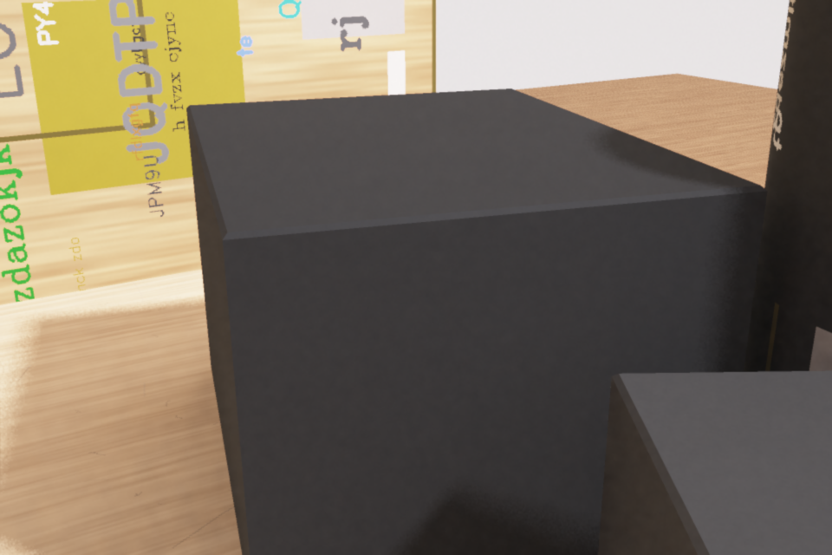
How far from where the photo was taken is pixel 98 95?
354 mm

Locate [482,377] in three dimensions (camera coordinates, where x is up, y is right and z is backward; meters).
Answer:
(-0.016, 0.010, -0.142)

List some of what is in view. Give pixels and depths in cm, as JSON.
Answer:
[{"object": "box", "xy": [448, 311], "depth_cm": 13.6}]

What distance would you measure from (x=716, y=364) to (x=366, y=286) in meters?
0.064

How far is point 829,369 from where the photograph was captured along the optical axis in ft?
0.491

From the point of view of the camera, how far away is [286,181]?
149mm

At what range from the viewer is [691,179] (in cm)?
14.9

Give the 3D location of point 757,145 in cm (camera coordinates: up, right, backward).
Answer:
(56.0, 145.0, -381.3)

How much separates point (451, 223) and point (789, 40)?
0.071 meters

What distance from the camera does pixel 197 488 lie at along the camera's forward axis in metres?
0.193

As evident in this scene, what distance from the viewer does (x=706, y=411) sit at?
116 mm

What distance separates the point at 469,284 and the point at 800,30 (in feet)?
0.233

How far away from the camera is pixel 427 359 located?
0.138m

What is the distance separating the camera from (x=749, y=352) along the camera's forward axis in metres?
0.174

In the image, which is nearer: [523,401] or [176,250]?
[523,401]

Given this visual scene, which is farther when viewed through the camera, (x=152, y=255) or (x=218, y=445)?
(x=152, y=255)

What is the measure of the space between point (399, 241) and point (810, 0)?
0.257 feet
